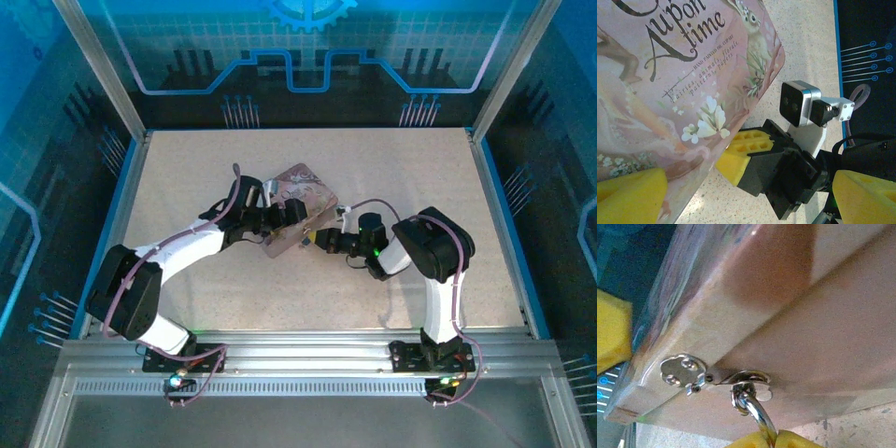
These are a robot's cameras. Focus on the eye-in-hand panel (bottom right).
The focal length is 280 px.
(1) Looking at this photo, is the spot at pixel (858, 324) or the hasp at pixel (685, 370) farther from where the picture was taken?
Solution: hasp at pixel (685, 370)
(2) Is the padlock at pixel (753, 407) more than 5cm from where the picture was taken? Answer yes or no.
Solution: Yes
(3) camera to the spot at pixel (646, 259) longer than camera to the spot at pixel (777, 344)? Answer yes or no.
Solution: Yes
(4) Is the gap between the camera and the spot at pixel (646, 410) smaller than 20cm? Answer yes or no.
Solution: Yes
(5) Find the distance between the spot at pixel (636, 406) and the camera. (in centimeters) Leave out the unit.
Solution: 12.8
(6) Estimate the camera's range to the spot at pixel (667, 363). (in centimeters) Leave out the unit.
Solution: 8.4
